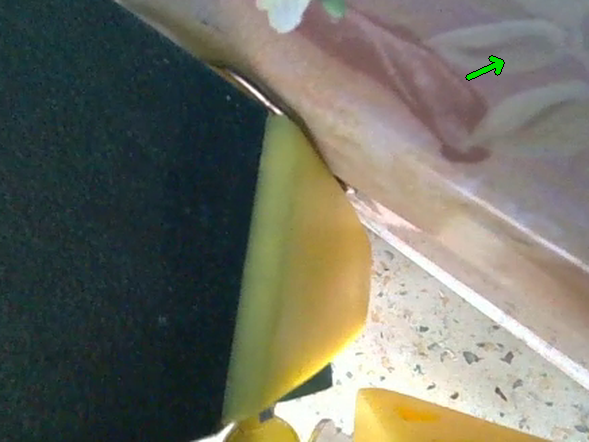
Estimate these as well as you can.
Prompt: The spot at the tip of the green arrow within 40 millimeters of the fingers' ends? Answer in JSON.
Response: {"value": false}

